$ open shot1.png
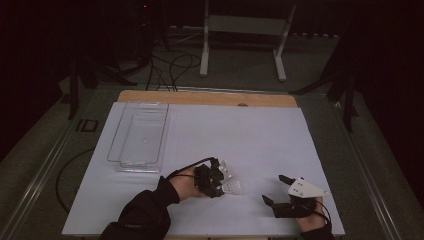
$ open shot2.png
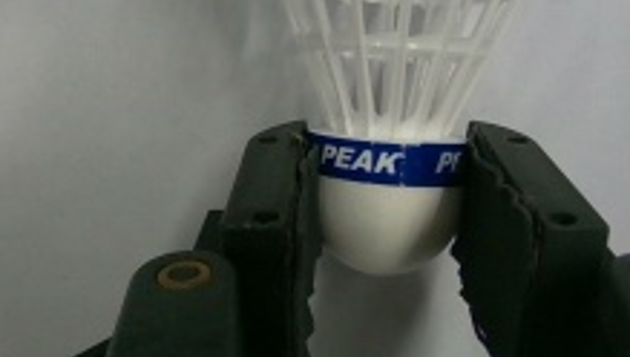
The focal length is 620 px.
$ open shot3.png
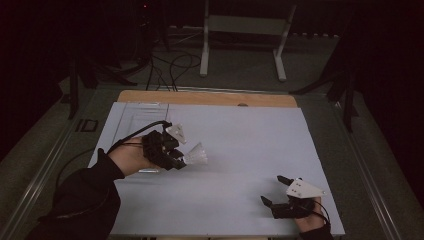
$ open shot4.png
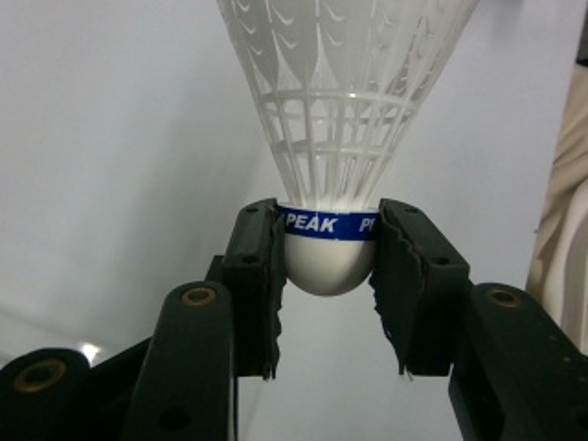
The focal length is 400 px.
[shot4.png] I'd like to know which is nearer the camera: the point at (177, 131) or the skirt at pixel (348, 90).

The skirt at pixel (348, 90).

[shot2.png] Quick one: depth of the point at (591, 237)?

Roughly 71 mm.

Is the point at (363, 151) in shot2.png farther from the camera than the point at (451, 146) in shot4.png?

Nope.

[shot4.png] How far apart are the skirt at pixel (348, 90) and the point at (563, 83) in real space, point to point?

Roughly 282 mm.

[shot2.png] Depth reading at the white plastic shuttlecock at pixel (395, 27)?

Roughly 83 mm.

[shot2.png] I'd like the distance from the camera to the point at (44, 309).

Roughly 119 mm.

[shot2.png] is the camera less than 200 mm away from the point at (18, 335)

Yep.

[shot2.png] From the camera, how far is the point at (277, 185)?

Roughly 82 mm.

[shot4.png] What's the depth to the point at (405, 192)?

Roughly 268 mm.

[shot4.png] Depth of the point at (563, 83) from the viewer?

Roughly 284 mm.

